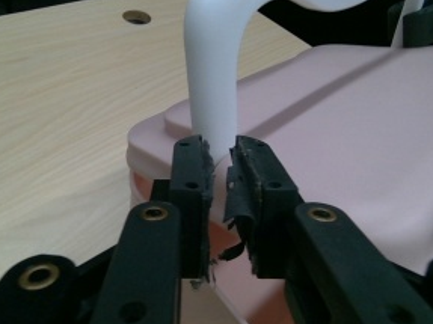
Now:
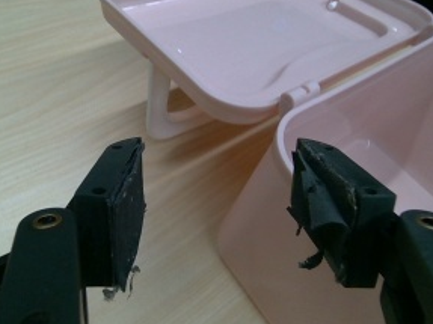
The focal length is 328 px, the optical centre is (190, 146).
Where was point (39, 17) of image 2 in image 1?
out of view
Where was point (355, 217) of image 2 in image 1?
on the gripper
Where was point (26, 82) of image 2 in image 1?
out of view
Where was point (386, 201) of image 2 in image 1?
on the gripper
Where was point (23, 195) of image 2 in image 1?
out of view
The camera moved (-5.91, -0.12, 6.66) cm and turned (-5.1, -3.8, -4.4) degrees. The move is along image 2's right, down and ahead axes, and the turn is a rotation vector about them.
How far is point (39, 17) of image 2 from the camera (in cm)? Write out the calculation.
Same point in image 1: out of view, so can't triangulate
Depth ≈ 34.2 cm
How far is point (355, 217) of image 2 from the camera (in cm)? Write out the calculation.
Same point in image 1: it moves with the camera, so can't triangulate
Depth ≈ 7.0 cm
